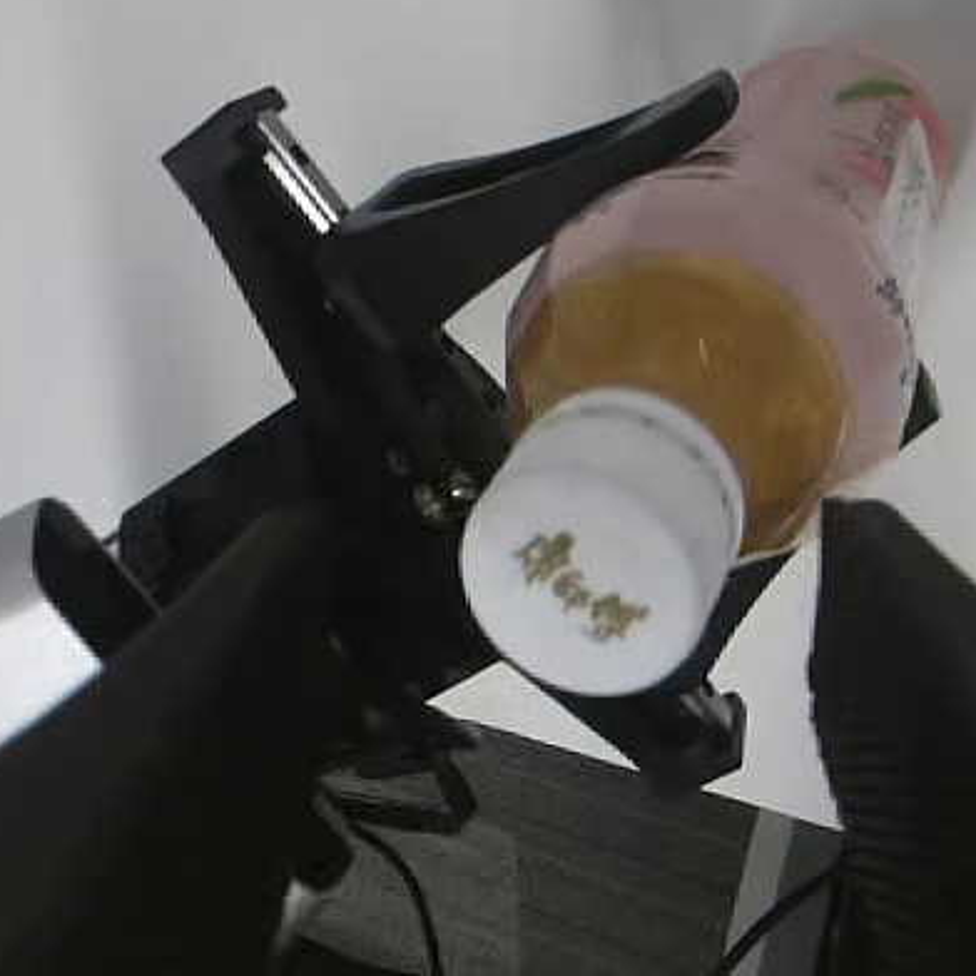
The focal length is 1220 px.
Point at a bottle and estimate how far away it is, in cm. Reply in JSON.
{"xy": [778, 314], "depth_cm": 13.9}
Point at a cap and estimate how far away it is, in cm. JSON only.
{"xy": [606, 539], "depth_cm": 10.8}
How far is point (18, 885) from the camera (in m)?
0.064
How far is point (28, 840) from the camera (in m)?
0.068
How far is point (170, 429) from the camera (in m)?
0.511
